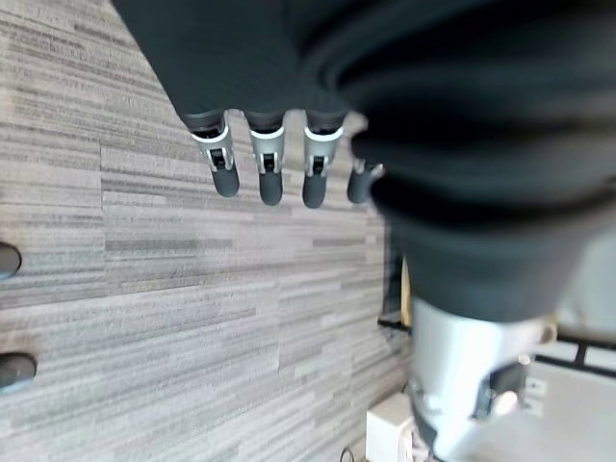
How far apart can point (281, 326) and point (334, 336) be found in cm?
23.7

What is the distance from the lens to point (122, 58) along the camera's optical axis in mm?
531

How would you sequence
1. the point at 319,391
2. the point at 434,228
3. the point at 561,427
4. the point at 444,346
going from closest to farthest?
the point at 434,228, the point at 444,346, the point at 319,391, the point at 561,427

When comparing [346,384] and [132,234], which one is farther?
[346,384]

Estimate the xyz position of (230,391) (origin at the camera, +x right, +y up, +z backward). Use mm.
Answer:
(-211, -362, -756)

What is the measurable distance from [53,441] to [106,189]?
0.450m

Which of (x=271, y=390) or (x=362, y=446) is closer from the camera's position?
(x=271, y=390)

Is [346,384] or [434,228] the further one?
[346,384]

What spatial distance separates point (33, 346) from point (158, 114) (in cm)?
46.0

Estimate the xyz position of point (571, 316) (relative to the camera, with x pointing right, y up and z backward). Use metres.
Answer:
(0.879, -0.234, -1.020)

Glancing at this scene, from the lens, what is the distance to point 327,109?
7.5cm

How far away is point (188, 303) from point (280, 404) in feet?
1.411

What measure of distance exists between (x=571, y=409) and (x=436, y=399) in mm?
1893

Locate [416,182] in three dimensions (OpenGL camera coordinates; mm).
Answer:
(23, 15, -67)

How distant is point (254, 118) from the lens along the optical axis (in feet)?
0.314

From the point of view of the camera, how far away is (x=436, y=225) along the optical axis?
0.218 feet

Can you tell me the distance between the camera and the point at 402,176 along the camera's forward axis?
6.9 cm

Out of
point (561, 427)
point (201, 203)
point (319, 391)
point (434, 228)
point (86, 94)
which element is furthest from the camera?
point (561, 427)

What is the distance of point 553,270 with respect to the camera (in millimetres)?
68

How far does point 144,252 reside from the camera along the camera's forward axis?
594 mm

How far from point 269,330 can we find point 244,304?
113 millimetres

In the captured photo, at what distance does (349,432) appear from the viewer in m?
1.101

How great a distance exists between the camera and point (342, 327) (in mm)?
1038
